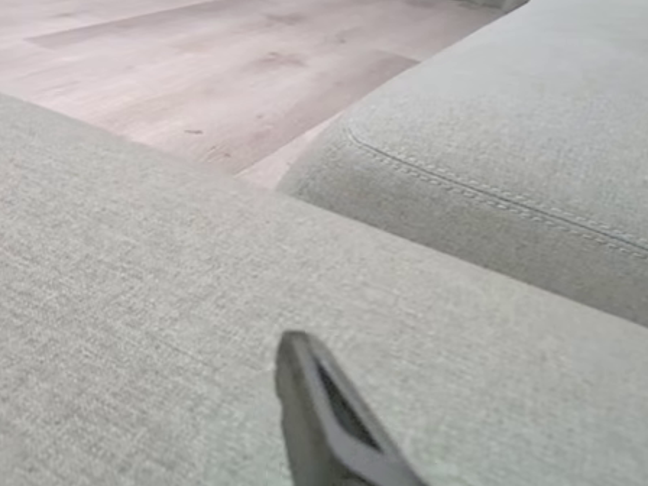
Input: which is deeper the matching grey sofa seat near column 642, row 156 or the spot at column 235, row 58
Output: the spot at column 235, row 58
Input: Estimate how far from the lens the spot at column 469, row 103 is. (in meters)
Output: about 0.526m
Input: Give me the depth of the spot at column 407, row 6. (in meters)
Output: about 3.048m
